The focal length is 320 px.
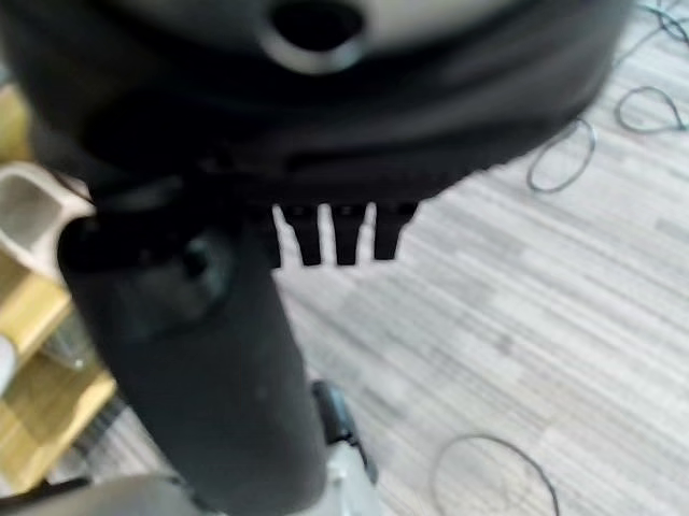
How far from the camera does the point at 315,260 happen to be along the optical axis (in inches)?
5.26

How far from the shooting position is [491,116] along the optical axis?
0.052 m

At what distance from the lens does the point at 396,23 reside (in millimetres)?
43

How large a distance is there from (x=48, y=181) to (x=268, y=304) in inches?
17.64

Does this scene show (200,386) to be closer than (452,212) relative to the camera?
Yes

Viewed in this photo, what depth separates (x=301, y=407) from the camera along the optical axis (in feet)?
0.255

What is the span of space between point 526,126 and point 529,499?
0.588m

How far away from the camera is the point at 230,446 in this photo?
0.069 metres

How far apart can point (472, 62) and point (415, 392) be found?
54.3 cm

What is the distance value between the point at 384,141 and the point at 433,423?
0.545 meters

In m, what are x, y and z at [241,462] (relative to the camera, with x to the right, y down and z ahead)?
(-0.023, 0.044, 0.073)

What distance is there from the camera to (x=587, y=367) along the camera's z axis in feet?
1.651

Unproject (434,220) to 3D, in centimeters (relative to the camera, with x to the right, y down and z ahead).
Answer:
(17.2, -9.0, 62.0)

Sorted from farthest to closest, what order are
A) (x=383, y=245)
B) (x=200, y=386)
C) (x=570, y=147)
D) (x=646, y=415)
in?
(x=570, y=147)
(x=646, y=415)
(x=383, y=245)
(x=200, y=386)

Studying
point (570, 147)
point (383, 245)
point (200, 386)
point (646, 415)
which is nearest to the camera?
point (200, 386)

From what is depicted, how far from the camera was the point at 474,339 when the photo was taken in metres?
0.541

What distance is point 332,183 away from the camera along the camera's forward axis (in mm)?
62

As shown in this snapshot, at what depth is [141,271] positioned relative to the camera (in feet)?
0.164

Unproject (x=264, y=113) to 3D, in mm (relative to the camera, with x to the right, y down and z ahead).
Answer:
(-12, -23, 48)

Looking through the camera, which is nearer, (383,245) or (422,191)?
(422,191)

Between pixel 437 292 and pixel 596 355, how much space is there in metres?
0.257

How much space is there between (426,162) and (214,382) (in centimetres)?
5.6

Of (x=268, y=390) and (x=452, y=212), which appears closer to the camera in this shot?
(x=268, y=390)
